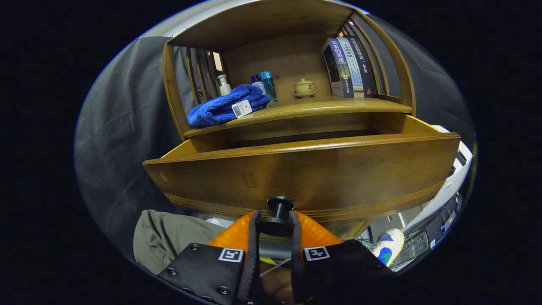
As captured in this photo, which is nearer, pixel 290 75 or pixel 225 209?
pixel 225 209

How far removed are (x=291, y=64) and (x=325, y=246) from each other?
638 millimetres

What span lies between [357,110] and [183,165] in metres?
0.289

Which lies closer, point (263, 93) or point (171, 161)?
point (171, 161)

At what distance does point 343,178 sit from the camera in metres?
0.107

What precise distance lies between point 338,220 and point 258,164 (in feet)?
0.406

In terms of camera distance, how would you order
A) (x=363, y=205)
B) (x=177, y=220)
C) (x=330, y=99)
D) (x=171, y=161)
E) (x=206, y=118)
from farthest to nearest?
(x=330, y=99)
(x=206, y=118)
(x=177, y=220)
(x=171, y=161)
(x=363, y=205)

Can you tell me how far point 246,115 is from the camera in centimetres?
29.7

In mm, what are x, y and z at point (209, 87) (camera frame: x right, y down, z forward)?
(-240, -297, 404)

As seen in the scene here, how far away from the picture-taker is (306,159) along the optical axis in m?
0.104

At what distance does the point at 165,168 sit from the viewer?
0.517ft

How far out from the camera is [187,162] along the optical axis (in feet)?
0.444

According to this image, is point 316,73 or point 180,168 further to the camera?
point 316,73

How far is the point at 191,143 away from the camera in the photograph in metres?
0.319

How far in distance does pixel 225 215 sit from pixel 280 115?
0.214 meters

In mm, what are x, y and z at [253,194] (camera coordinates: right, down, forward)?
(-23, 43, 140)

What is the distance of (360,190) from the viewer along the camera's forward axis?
0.112 m

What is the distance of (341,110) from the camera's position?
0.214 m

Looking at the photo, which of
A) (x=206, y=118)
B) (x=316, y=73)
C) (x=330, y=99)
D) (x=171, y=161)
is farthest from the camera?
(x=316, y=73)

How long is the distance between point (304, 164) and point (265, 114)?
0.598 ft

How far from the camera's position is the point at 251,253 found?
6.7 cm

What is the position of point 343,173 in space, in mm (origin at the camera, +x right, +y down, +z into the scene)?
(57, 15, 105)
